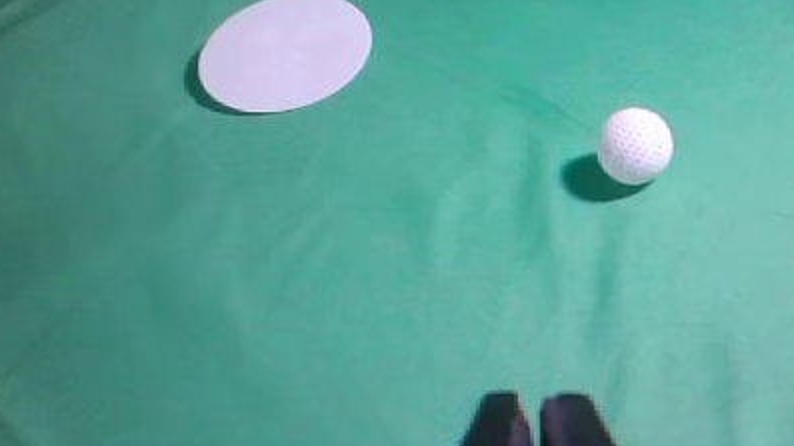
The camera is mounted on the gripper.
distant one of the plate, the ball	The plate.
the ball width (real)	4 cm.
